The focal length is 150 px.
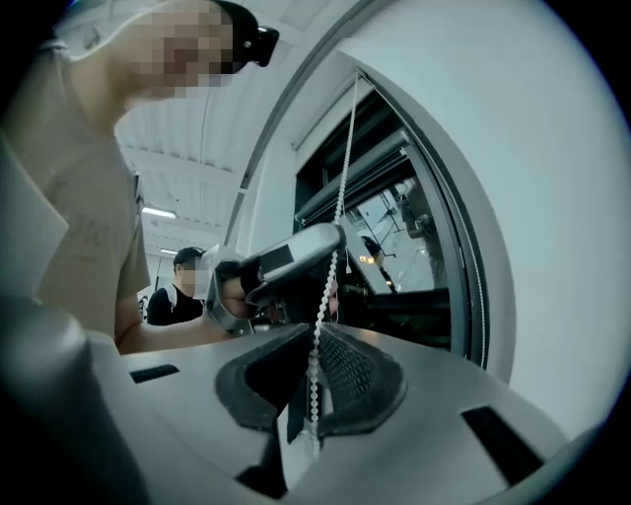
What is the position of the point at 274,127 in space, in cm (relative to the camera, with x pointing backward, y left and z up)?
(-108.5, 35.4, 110.5)

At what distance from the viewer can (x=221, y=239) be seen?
10.693 feet

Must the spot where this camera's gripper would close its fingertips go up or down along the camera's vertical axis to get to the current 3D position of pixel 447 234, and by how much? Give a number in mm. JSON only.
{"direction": "up", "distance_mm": 96}

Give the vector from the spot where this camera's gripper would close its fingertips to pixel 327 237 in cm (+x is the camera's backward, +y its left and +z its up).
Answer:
(-2.2, -1.9, 6.5)

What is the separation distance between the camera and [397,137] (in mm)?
412

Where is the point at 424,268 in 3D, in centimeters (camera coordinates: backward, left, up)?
(-79.8, -67.9, -10.6)

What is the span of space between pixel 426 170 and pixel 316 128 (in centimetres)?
91.2

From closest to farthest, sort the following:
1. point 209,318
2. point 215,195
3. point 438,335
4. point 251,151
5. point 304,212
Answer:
point 209,318 → point 438,335 → point 304,212 → point 251,151 → point 215,195

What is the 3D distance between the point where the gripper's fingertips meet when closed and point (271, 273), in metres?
0.051

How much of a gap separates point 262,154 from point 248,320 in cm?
173.9

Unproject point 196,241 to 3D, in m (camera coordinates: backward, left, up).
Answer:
(-3.475, 3.221, 0.285)

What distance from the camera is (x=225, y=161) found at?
4.963 ft

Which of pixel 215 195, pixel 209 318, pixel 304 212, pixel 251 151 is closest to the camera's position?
pixel 209 318

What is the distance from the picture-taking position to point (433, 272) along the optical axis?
75.4 cm

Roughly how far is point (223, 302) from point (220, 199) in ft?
8.601

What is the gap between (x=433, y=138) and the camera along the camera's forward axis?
0.978 ft

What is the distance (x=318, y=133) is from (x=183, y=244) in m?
4.742

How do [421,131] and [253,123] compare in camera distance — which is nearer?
[421,131]

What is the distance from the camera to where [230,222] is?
250.5 cm

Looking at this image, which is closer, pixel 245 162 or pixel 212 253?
pixel 212 253

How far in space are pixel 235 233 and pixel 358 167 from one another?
2748mm

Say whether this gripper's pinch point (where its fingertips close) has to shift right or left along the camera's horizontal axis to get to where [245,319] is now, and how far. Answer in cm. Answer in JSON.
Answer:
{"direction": "left", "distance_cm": 6.4}

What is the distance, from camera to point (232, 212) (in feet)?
7.318

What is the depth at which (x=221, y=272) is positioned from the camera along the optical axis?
14.4 cm

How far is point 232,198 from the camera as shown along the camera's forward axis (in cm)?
192.3

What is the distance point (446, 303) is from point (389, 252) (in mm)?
470

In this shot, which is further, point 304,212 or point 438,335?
point 304,212
